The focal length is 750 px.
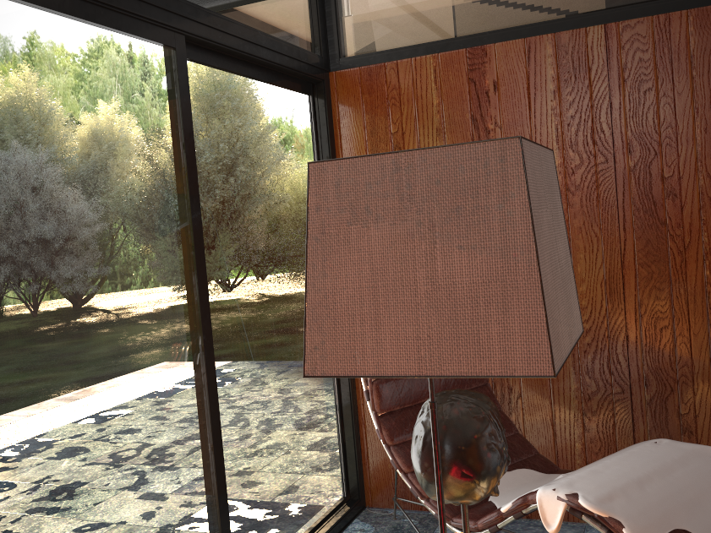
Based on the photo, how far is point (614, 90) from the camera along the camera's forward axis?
288 centimetres

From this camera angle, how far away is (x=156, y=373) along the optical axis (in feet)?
6.97

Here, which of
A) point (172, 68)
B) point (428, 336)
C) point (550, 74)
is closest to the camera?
point (428, 336)

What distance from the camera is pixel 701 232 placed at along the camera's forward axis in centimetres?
281

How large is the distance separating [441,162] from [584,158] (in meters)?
2.22

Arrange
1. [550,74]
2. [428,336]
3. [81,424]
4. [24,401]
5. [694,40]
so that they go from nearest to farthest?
[428,336] → [24,401] → [81,424] → [694,40] → [550,74]

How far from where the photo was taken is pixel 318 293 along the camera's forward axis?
3.13 ft

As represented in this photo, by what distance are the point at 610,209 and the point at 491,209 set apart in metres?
2.22

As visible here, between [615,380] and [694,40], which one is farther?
[615,380]

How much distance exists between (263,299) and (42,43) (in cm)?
127

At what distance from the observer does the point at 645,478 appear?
203 cm

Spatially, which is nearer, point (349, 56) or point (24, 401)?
point (24, 401)

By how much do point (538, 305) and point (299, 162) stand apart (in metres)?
2.38

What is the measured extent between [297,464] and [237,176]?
1.16m

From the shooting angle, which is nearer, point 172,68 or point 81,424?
point 81,424

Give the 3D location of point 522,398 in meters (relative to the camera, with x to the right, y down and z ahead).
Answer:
(0.69, 0.54, 3.11)

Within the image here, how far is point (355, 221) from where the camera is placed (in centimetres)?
93

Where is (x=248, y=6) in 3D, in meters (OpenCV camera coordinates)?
(-0.39, -0.95, 2.72)

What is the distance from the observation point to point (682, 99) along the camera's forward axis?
2.79 metres

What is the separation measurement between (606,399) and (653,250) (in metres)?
0.62

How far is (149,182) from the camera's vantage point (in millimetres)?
2139

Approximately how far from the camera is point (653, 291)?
2.89 m

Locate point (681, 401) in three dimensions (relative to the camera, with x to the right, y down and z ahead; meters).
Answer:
(1.25, 0.52, 2.88)
